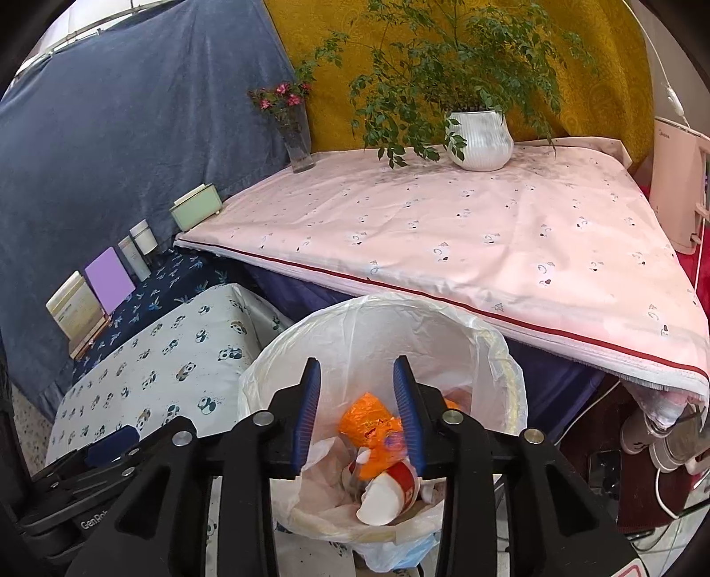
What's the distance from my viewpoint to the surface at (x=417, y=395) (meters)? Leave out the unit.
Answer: 0.090
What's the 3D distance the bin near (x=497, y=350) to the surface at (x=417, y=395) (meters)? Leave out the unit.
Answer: 0.155
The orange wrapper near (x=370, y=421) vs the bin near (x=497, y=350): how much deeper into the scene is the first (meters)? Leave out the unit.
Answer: 0.162
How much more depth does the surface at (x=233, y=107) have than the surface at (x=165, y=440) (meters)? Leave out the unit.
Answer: 0.804
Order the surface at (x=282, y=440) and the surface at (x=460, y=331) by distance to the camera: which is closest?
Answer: surface at (x=282, y=440)
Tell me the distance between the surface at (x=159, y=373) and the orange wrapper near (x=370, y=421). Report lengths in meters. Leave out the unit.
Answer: 0.336
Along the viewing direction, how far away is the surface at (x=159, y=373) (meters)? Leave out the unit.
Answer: 0.336
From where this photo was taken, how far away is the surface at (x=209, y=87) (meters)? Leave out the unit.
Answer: 0.754
